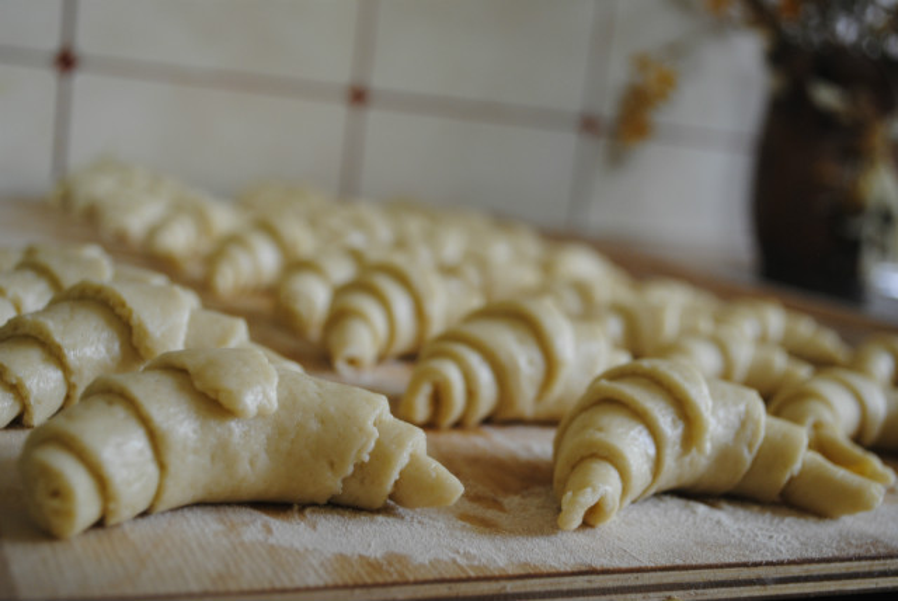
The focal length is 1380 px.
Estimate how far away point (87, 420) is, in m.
0.31
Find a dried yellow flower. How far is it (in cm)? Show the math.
Location: (644, 97)
Endpoints: (625, 143), (660, 61)
Size in the image = sqrt((660 - 625)^2 + (143 - 61)^2) = 89 px
True size ≈ 4.2 cm
Distance = focal length * true size / size in the image = 1380 * 4.2 / 89 = 65.1 cm
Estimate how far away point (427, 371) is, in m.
0.36
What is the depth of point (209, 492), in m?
0.32
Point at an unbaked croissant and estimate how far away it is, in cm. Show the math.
Location: (220, 445)
Endpoints: (23, 450), (423, 441)
Size in the image = sqrt((423 - 23)^2 + (450 - 441)^2) = 400 px
True size ≈ 9.3 cm
Distance = focal length * true size / size in the image = 1380 * 9.3 / 400 = 32.1 cm
